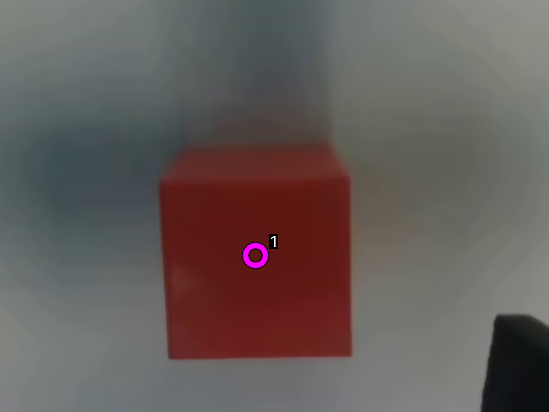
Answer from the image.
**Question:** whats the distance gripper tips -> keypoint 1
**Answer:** 5.5cm

